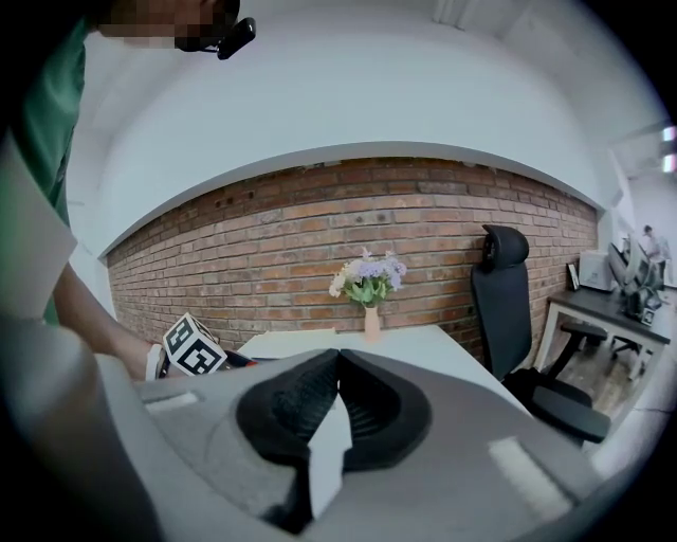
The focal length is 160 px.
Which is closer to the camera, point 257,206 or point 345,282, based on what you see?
point 345,282

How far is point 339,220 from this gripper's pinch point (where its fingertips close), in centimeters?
54.1

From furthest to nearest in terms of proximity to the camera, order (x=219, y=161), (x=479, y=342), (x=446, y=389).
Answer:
(x=479, y=342)
(x=219, y=161)
(x=446, y=389)

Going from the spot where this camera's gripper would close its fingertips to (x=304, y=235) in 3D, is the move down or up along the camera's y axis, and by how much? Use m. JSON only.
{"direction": "up", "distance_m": 0.188}

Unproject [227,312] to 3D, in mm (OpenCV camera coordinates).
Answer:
(-544, 210, 674)

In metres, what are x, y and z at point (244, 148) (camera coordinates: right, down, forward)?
(-0.338, -0.435, 0.441)

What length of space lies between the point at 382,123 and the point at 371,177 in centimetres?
20.0

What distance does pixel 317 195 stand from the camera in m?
0.587

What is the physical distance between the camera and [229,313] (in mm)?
674

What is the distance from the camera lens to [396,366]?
7.8 cm

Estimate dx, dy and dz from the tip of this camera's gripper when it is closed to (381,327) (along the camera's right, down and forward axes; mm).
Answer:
(179, 183, 513)

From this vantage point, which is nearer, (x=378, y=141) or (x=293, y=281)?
(x=378, y=141)

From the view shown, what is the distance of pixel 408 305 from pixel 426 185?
48.7 cm

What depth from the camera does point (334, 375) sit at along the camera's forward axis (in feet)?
0.313

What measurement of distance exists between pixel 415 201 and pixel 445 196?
0.143 metres

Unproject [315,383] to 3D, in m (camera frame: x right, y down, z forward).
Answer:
(-0.013, 0.063, 0.077)

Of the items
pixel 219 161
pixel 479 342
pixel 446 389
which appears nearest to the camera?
pixel 446 389

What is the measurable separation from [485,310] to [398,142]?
1.977ft

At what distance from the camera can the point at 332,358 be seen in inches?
3.71

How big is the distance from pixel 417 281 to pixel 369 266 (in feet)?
0.869

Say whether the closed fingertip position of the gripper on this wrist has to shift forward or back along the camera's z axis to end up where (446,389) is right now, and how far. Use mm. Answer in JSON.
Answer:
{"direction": "back", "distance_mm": 54}

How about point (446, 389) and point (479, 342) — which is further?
point (479, 342)

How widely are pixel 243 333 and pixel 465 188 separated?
3.968ft

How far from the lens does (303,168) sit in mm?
579

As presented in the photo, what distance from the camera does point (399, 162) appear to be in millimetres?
545

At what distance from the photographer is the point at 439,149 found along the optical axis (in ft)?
1.423

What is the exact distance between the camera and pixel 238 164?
0.451 meters
